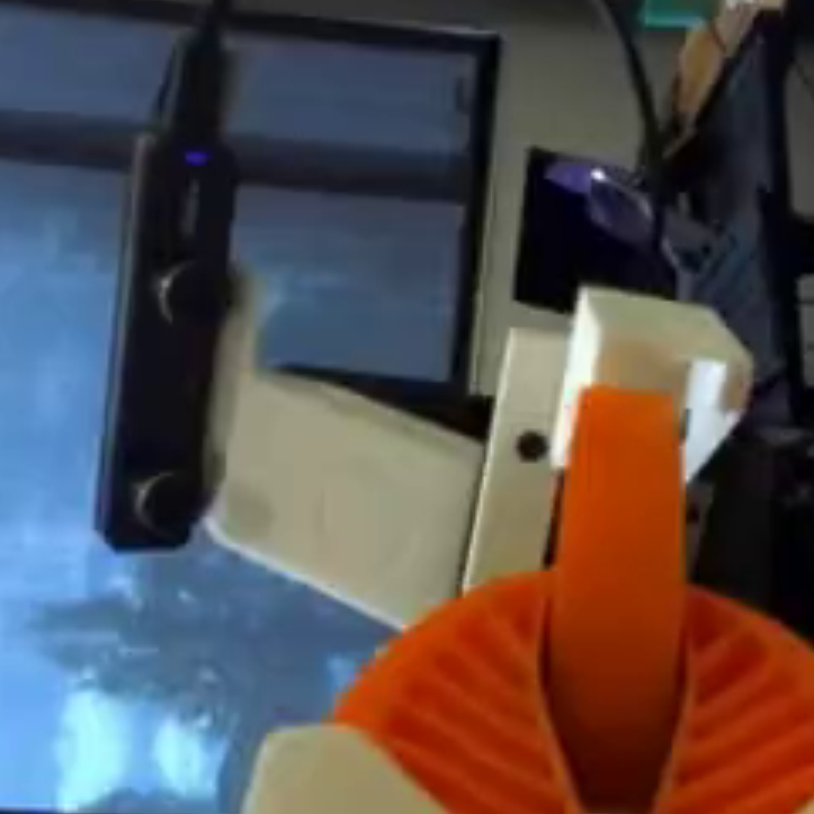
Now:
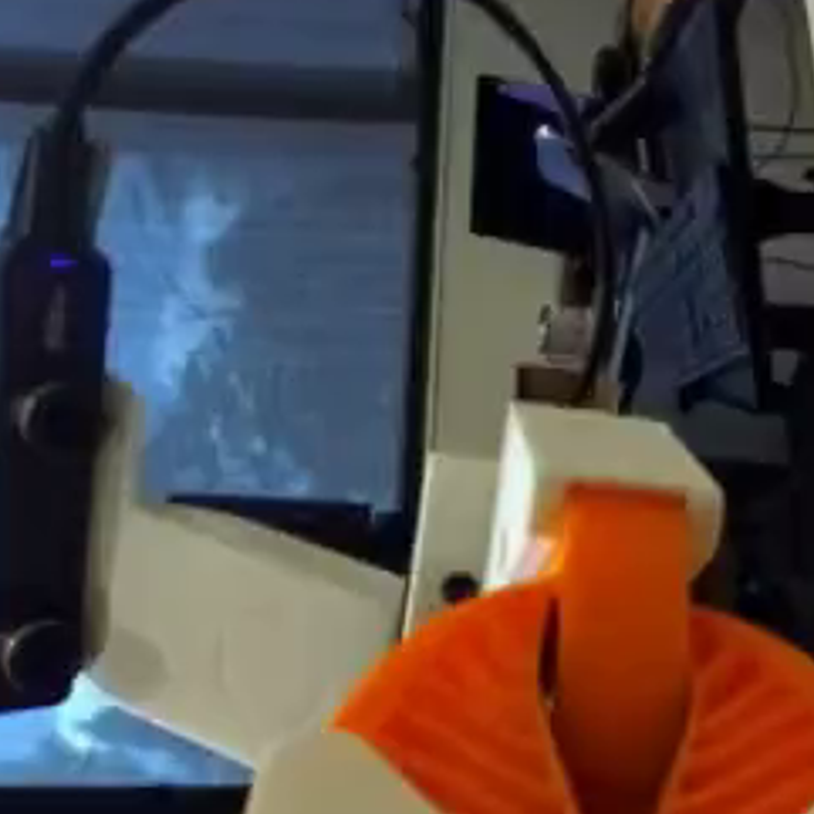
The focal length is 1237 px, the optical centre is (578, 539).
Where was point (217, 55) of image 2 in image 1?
[279, 133]
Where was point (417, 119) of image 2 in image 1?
[466, 199]
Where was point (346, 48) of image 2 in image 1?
[400, 132]
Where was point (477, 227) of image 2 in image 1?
[519, 289]
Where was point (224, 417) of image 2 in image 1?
hidden
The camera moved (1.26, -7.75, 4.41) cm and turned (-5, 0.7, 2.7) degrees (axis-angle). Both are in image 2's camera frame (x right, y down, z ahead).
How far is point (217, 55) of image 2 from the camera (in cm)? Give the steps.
Match in image 1: (279, 133)
Lens distortion: small
With the camera's turn undone = (279, 133) rotated by (5, -0.7, -2.7) degrees = (231, 24)
Disparity in y = 24 − 55 = -31 px
Pixels from centre = 24 − 539 = -515 px
Depth = (focal length × move down − pixels from centre × move ahead) ÷ disparity = (1237 × (-7.75) − (-515) × 4.41) ÷ (-31) = (-9586.75 − (-2271.15)) ÷ (-31) = -7315.6 ÷ (-31) = 236.0 cm
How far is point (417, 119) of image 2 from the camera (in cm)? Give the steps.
Match in image 1: (466, 199)
Lens distortion: small
With the camera's turn undone = (466, 199) rotated by (5, -0.7, -2.7) degrees = (428, 86)
Disparity in y = 86 − 119 = -33 px
Pixels from centre = 86 − 539 = -453 px
Depth = (focal length × move down − pixels from centre × move ahead) ÷ disparity = (1237 × (-7.75) − (-453) × 4.41) ÷ (-33) = (-9586.75 − (-1997.73)) ÷ (-33) = -7589.02 ÷ (-33) = 230.0 cm
